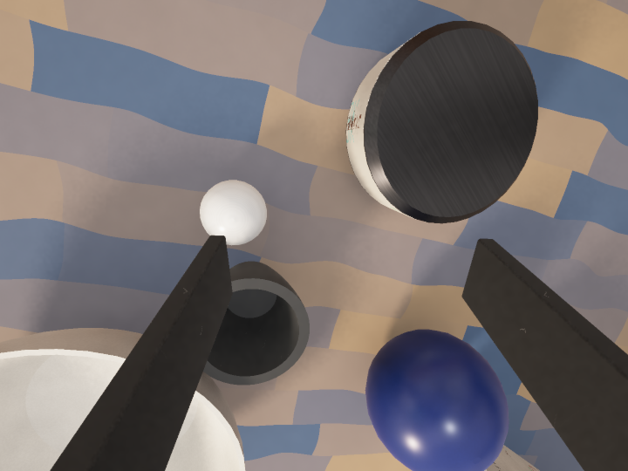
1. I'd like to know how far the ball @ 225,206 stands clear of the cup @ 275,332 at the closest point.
0.010 metres.
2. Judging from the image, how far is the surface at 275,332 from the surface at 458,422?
0.092 metres.
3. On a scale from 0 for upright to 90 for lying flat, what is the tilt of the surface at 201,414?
41°.
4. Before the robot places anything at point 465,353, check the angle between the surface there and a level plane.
77°.
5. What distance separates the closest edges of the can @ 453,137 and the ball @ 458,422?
0.062 metres.
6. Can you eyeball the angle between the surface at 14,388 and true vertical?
41°.
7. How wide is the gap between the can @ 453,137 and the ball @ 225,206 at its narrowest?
0.048 metres.
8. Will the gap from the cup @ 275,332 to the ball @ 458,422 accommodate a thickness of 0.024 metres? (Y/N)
Y.
